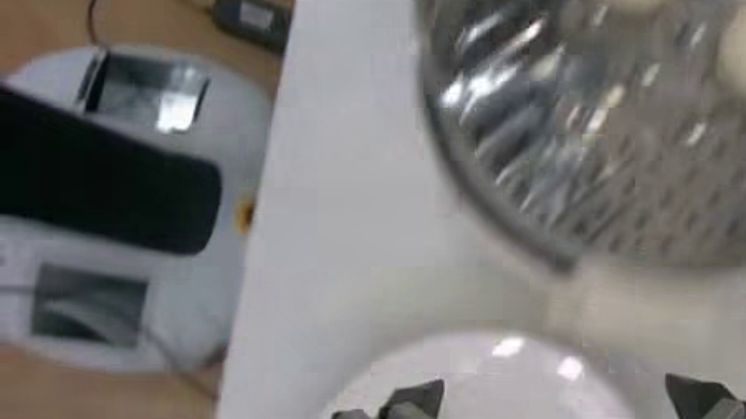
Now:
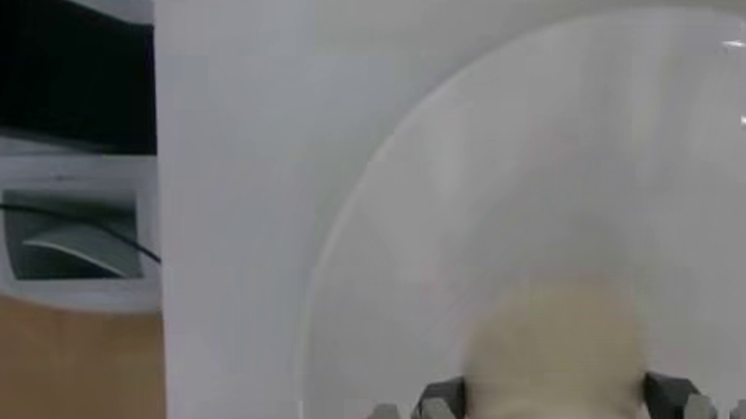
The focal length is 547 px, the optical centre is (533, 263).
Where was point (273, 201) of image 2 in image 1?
[284, 391]
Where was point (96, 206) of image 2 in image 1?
[113, 284]
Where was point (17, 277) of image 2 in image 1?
[31, 332]
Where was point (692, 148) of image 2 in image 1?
[510, 398]
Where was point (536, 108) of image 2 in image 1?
[431, 369]
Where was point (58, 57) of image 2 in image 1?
[123, 182]
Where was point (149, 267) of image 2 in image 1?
[144, 340]
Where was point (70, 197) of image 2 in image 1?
[93, 275]
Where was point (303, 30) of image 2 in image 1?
[318, 301]
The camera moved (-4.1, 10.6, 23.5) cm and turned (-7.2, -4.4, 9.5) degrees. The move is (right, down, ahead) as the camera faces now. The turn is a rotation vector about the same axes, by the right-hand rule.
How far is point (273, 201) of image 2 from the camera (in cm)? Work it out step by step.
In image 1: (284, 391)
Lens distortion: small
Without the rotation = (284, 391) rotated by (7.2, 4.4, -9.5) degrees = (356, 351)
Parallax in y = 351 − 201 = 150 px
Pixels from centre = 351 − 263 = 88 px
Depth = (focal length × move down − pixels from centre × move ahead) ÷ parallax = (547 × 10.6 − 88 × 23.5) ÷ 150 = (5798.2 − 2068) ÷ 150 = 3730.2 ÷ 150 = 24.9 cm
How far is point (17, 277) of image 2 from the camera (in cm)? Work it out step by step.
In image 1: (31, 332)
Lens distortion: small
Without the rotation = (31, 332) rotated by (7.2, 4.4, -9.5) degrees = (121, 333)
Parallax in x = 121 − 17 = 104 px
Pixels from centre = 121 − 533 = -412 px
Depth = (focal length × move right − pixels from centre × move ahead) ÷ parallax = (547 × (-4.1) − (-412) × 23.5) ÷ 104 = (-2242.7 − (-9682)) ÷ 104 = 7439.3 ÷ 104 = 71.5 cm
